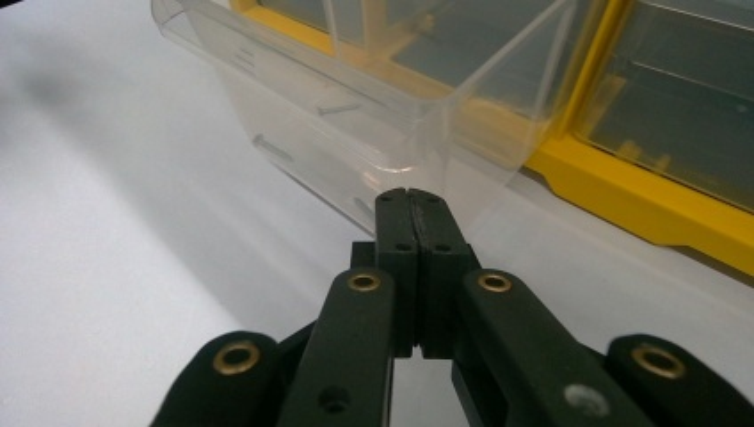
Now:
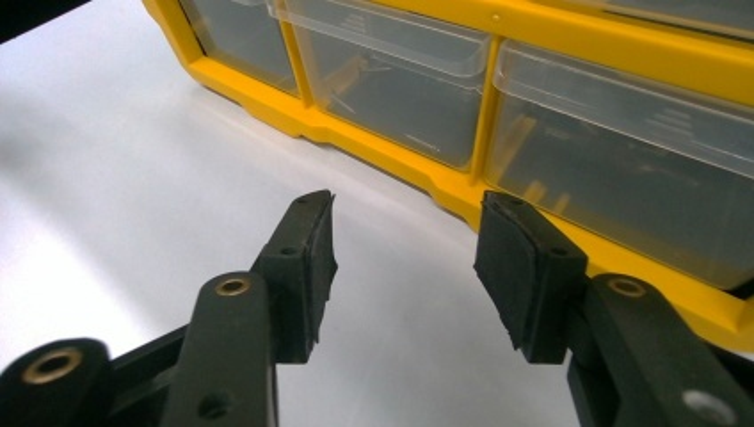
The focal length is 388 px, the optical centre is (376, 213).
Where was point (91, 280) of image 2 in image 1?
[130, 218]
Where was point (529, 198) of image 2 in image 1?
[623, 155]
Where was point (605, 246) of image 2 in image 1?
[719, 210]
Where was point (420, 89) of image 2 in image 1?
[516, 24]
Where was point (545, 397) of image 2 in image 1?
hidden
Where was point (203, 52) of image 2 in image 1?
[259, 3]
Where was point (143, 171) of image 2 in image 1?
[187, 115]
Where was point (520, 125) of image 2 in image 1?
[638, 61]
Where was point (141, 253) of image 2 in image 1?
[184, 195]
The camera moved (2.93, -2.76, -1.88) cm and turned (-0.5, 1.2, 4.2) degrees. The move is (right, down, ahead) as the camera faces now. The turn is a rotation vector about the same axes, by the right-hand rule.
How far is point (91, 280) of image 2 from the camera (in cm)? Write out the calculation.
Match in image 1: (130, 218)
Lens distortion: small
Corrected for the turn = (130, 218) rotated by (0.5, -1.2, -4.2) degrees = (119, 233)
Disparity in y = 233 − 280 = -47 px
Pixels from centre = 233 − 213 = 20 px
Depth = (focal length × move down − pixels from centre × move ahead) ÷ disparity = (388 × (-2.76) − 20 × (-1.88)) ÷ (-47) = (-1070.88 − (-37.6)) ÷ (-47) = -1033.28 ÷ (-47) = 22.0 cm
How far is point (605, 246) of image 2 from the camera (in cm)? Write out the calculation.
Match in image 1: (719, 210)
Lens distortion: small
Corrected for the turn = (719, 210) rotated by (0.5, -1.2, -4.2) degrees = (704, 182)
Disparity in x = 704 − 605 = 99 px
Pixels from centre = 704 − 376 = 328 px
Depth = (focal length × move right − pixels from centre × move ahead) ÷ disparity = (388 × 2.93 − 328 × (-1.88)) ÷ 99 = (1136.84 − (-616.64)) ÷ 99 = 1753.48 ÷ 99 = 17.7 cm
